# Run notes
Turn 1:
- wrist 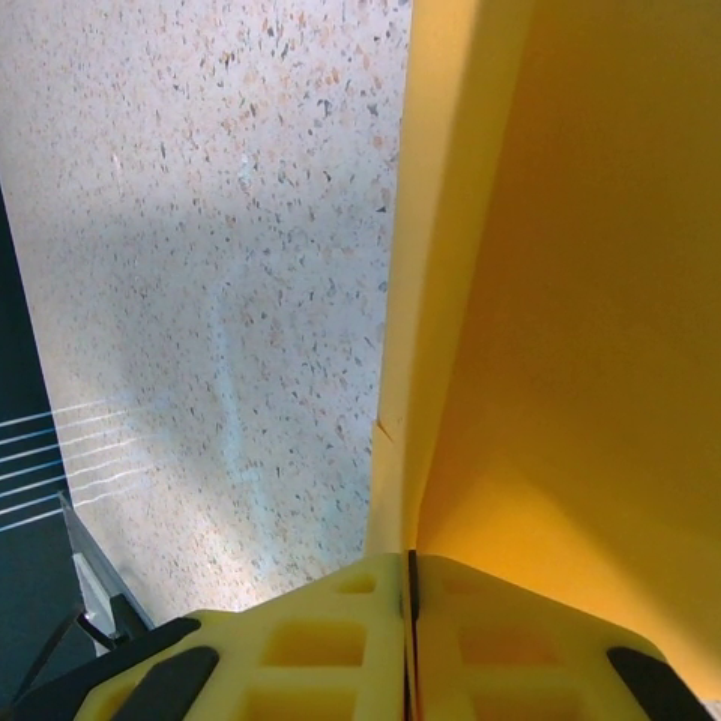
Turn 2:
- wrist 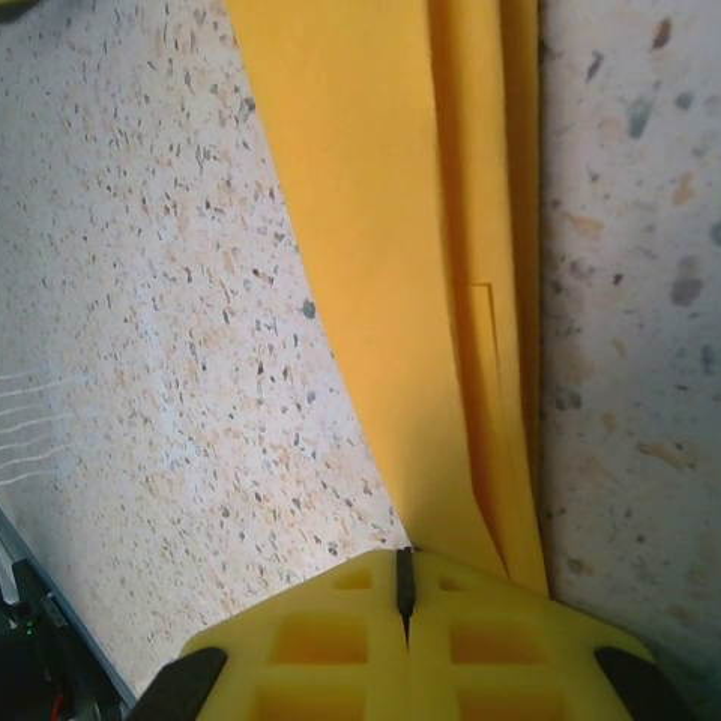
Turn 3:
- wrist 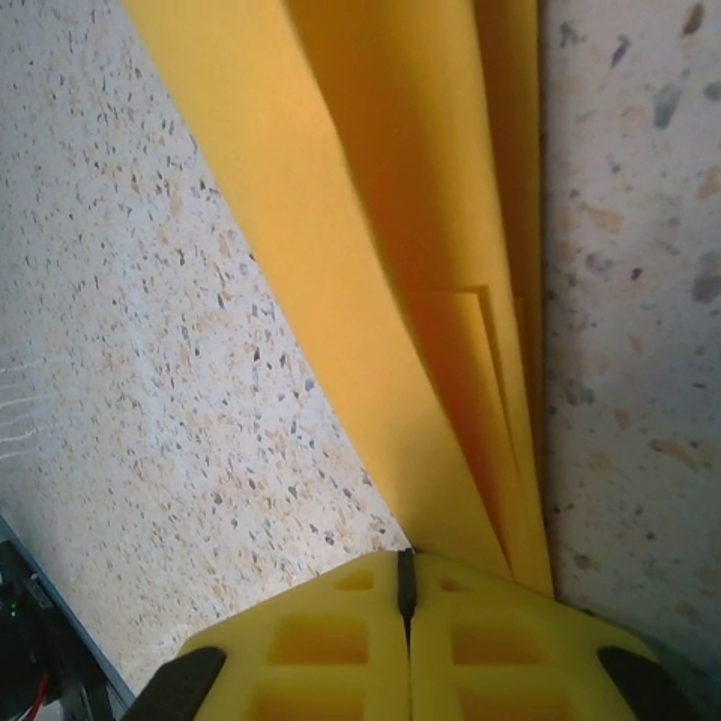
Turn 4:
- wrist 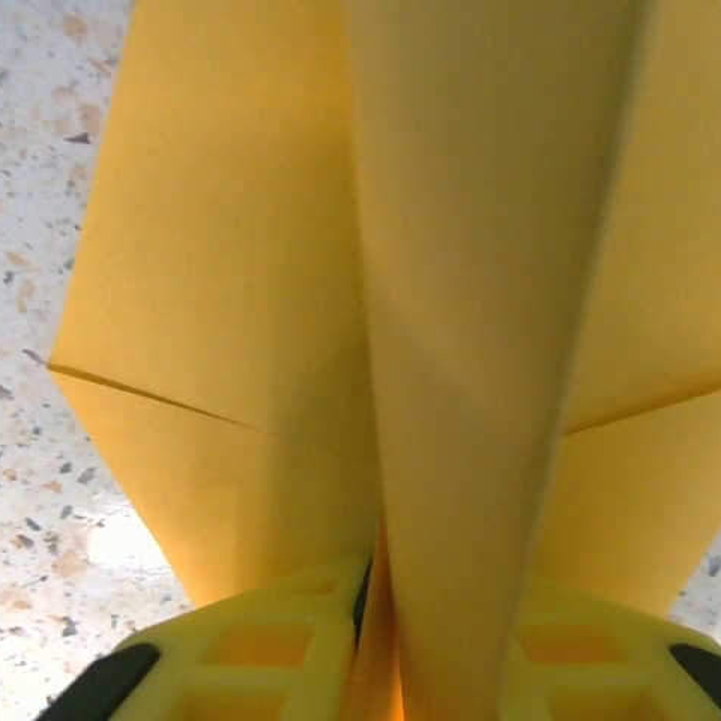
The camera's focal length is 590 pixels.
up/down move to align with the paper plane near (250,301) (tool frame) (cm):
up 4.4
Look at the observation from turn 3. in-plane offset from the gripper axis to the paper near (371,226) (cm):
left 0.5; up 5.6
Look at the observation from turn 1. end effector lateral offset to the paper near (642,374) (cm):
right 3.5
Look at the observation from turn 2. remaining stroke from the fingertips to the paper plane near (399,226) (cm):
0.8
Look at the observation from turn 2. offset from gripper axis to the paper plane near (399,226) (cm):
left 0.2; up 5.5
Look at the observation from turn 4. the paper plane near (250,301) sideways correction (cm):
left 2.3
